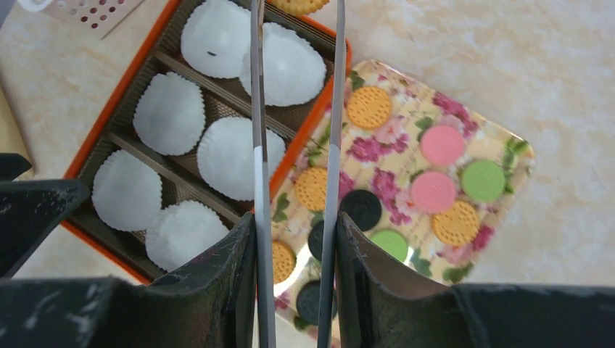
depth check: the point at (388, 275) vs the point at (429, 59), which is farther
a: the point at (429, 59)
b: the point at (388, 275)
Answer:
a
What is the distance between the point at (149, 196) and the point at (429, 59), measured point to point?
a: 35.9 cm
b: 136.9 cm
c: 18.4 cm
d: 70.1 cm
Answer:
a
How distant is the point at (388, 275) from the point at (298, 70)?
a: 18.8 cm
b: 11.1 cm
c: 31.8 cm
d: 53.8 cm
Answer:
c
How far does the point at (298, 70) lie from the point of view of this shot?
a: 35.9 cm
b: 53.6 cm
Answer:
a
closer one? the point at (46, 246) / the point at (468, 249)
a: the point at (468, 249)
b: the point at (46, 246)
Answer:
a
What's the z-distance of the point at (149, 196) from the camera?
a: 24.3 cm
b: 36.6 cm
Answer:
b
